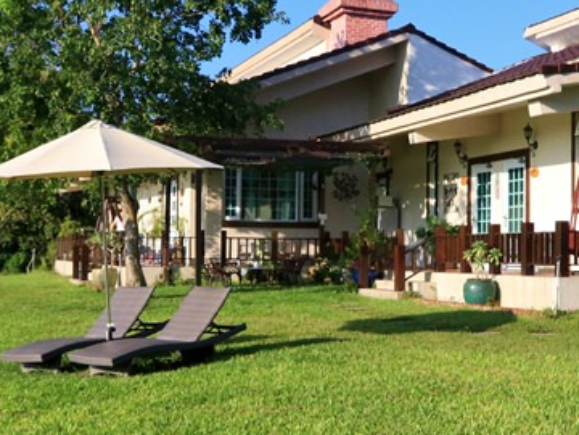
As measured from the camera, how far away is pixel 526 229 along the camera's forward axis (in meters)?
15.0

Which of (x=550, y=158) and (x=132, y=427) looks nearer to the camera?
(x=132, y=427)

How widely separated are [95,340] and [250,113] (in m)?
10.6

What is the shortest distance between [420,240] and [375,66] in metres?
4.77

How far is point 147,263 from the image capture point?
2560 cm

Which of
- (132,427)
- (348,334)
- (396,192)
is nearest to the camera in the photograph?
(132,427)

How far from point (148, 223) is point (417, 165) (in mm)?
8695

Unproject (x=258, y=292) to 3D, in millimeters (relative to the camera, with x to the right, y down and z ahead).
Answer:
(-537, 1370, 19351)

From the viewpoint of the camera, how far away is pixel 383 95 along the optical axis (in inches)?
937

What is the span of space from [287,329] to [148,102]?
7.26m

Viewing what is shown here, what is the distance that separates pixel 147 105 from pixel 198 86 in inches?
38.0

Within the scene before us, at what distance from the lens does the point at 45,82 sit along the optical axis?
1850 centimetres

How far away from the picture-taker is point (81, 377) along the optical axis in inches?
365

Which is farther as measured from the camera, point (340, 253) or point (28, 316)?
point (340, 253)

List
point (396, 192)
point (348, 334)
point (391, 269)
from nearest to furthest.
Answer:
point (348, 334)
point (391, 269)
point (396, 192)

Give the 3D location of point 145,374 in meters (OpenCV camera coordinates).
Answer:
(-1.22, 1.36, 9.33)

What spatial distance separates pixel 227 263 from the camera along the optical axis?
862 inches

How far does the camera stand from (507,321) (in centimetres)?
1302

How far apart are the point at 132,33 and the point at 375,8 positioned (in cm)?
842

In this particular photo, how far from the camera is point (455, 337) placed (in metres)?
11.4

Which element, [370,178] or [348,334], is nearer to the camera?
[348,334]

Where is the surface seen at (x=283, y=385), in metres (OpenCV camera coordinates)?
(-0.03, 1.32, 8.27)

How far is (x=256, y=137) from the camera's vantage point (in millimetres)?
20575
